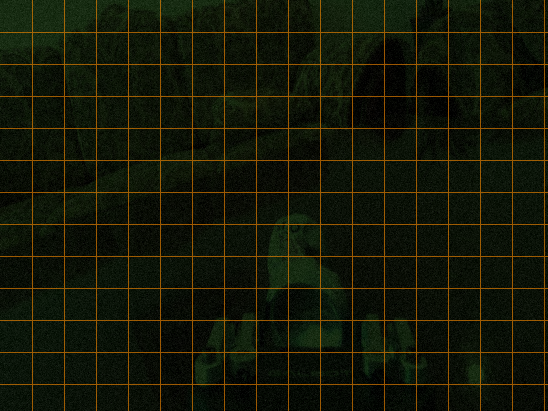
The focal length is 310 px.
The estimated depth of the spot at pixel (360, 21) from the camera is 2.1 metres.
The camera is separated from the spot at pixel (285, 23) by 1.6 metres.
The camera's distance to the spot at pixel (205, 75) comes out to 1.6 metres.
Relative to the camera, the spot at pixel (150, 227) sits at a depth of 0.6 metres.
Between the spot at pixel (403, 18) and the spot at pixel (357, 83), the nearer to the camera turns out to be the spot at pixel (357, 83).
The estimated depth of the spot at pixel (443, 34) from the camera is 1.0 metres.
